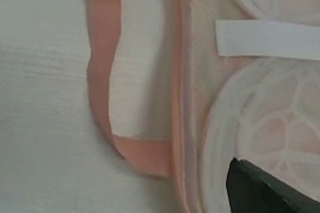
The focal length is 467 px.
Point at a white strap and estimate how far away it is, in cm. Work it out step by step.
Position in the image: (305, 42)
Edges: (302, 59), (305, 26)
Apparent size = sqrt((305 - 302)^2 + (59 - 26)^2) = 33 px
Real size: about 2.4 cm
Depth = focal length * real size / apparent size = 467 * 2.4 / 33 = 34.0 cm
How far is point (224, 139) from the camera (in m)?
0.295
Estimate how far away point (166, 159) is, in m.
0.283
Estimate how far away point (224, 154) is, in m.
0.293
